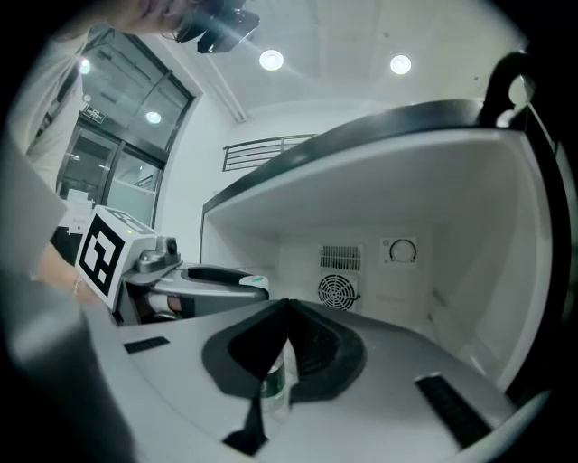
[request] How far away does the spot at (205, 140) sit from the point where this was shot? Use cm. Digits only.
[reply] 245.8
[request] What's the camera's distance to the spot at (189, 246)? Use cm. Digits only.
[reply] 235.8
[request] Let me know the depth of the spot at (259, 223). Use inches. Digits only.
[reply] 9.9
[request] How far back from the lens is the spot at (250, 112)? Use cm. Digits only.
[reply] 314.6
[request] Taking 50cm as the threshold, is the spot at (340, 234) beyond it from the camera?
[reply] No
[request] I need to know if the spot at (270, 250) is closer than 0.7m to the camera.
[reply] Yes
